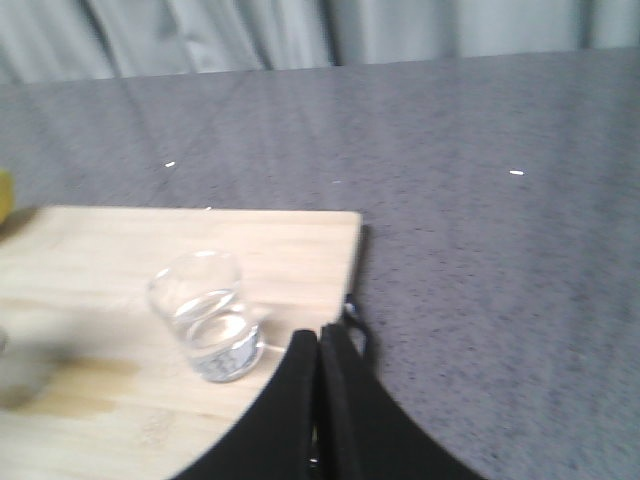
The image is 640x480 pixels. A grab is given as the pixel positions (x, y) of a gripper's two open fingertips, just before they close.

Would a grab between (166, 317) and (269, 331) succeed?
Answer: No

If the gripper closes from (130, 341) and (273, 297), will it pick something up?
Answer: Yes

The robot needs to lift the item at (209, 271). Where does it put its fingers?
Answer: [[145, 340], [259, 292]]

